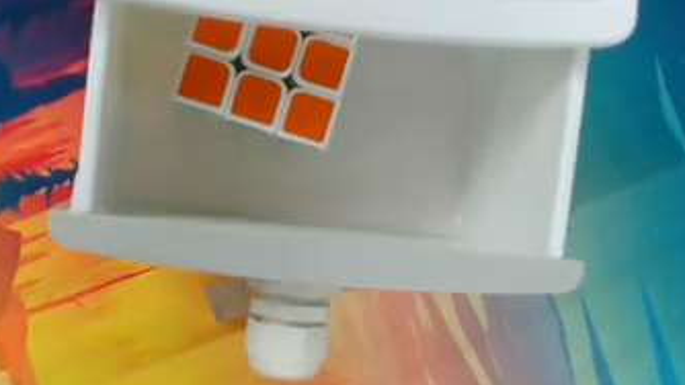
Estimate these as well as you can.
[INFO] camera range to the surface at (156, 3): 26 cm
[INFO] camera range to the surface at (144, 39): 31 cm
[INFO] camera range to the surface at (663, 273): 51 cm
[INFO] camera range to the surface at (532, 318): 50 cm
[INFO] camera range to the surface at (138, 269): 46 cm
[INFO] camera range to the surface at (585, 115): 50 cm
